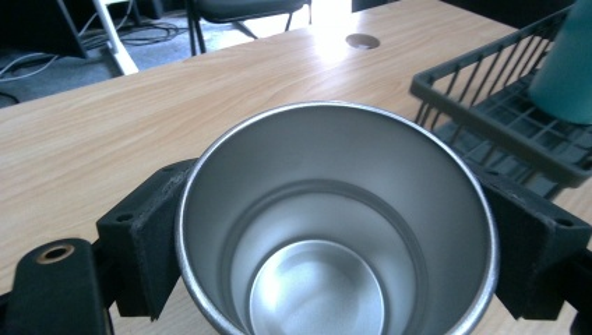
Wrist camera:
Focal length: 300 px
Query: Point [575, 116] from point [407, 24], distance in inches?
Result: 12.2 in
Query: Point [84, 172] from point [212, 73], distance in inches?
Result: 7.1 in
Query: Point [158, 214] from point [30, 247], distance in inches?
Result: 8.0 in
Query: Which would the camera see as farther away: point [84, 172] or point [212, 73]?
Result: point [212, 73]
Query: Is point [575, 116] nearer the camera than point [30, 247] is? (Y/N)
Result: N
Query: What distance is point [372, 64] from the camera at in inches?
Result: 15.4 in
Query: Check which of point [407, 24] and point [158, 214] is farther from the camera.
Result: point [407, 24]
